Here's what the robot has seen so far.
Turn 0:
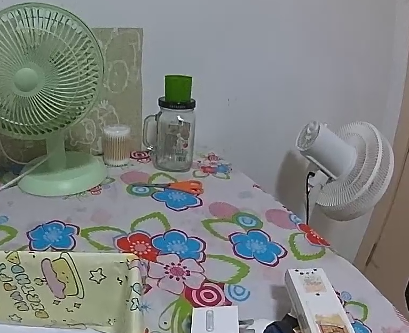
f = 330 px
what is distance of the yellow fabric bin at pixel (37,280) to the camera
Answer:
23.7 centimetres
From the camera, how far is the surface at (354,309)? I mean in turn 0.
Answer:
35.5 centimetres
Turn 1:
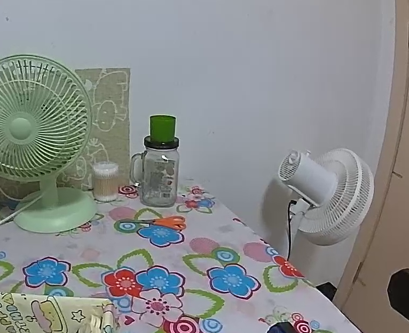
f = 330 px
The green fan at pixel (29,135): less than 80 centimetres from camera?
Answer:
yes
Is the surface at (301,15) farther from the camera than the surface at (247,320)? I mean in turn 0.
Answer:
yes
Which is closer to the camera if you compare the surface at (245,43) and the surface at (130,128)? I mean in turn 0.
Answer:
the surface at (130,128)
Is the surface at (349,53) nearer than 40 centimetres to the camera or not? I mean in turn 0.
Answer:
no
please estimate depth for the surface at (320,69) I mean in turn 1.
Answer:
99.0 centimetres
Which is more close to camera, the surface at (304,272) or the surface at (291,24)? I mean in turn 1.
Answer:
the surface at (291,24)
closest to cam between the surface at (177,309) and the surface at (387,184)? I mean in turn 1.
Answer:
the surface at (177,309)
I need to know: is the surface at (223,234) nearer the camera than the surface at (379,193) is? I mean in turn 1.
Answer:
yes
